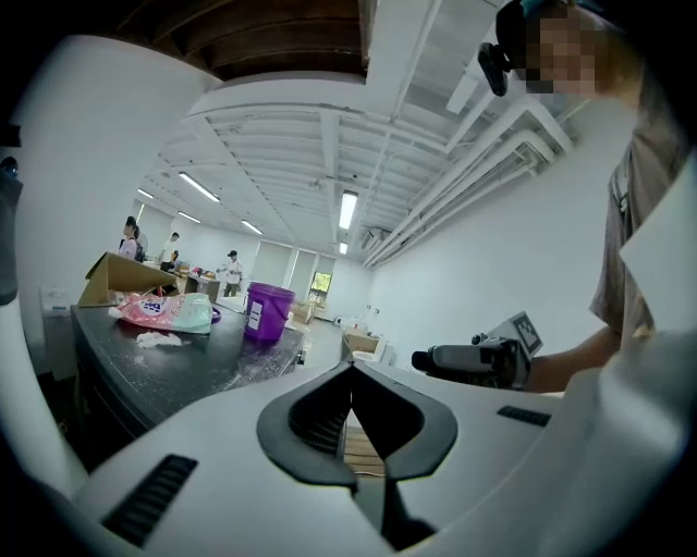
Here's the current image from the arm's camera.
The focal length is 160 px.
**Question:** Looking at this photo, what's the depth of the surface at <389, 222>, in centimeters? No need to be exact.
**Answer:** 306

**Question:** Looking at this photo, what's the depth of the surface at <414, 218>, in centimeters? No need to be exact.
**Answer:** 217

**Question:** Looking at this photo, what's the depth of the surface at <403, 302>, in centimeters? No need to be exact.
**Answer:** 276

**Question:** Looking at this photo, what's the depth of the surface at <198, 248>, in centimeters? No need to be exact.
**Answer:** 364

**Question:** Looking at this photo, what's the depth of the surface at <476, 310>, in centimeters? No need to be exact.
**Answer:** 120

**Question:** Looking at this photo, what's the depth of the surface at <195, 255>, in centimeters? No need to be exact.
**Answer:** 361

